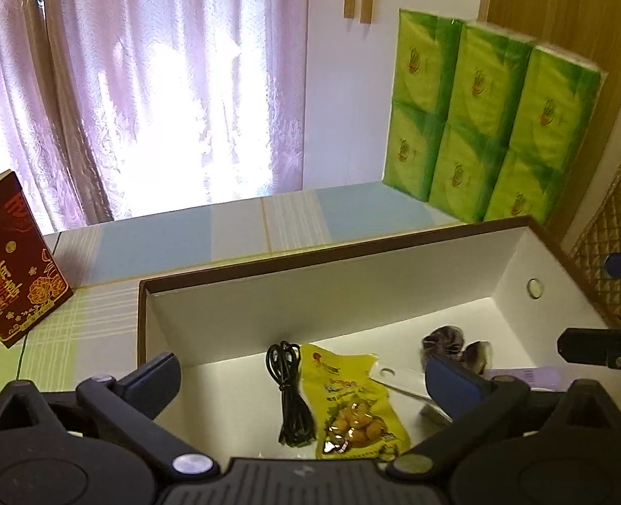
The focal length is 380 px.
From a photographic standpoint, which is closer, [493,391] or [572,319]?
[493,391]

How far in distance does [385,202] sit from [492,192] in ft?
0.492

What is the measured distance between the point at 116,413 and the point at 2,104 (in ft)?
4.392

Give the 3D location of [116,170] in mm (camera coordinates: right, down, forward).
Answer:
(-680, -292, 1180)

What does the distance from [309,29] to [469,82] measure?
861 mm

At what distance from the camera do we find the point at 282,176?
4.802 ft

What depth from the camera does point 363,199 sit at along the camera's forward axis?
1.701ft

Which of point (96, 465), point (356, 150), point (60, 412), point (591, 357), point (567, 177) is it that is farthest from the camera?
point (356, 150)

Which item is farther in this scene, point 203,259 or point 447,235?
point 203,259

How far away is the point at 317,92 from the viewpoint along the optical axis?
1.131 meters

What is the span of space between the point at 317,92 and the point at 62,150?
0.876m

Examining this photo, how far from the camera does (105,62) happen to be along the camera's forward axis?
960 millimetres

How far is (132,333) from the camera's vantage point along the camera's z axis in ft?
1.109

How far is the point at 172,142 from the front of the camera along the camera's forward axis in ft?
4.069

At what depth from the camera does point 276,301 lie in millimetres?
284

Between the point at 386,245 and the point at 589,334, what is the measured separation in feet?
0.543

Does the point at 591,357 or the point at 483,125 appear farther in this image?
the point at 483,125

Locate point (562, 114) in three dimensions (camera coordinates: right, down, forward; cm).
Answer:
(27.4, -15.2, 32.1)

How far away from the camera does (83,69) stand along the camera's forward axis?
36.21 inches

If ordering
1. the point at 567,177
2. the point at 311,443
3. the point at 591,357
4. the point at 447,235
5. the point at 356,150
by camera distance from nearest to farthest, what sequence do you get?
the point at 591,357 → the point at 311,443 → the point at 447,235 → the point at 567,177 → the point at 356,150

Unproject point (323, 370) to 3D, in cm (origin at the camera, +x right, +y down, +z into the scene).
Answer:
(1.1, 9.7, 29.9)

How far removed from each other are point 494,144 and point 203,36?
3.294 feet

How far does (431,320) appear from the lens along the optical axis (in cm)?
36.5
